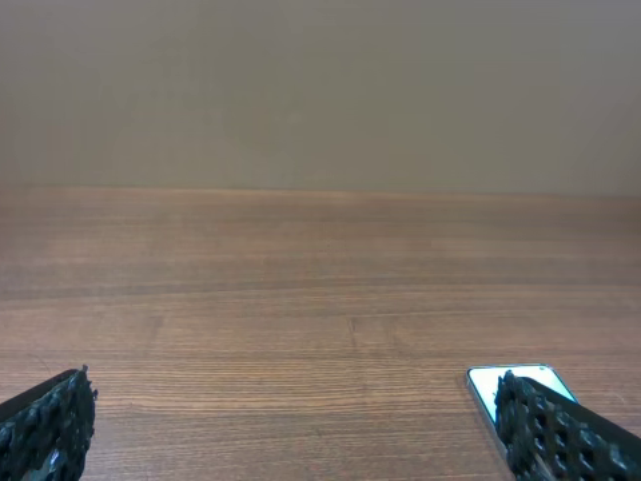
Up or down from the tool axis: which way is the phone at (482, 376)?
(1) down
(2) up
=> (1) down
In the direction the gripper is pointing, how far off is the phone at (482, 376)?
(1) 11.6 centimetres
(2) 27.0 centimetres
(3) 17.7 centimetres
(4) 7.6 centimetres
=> (3) 17.7 centimetres
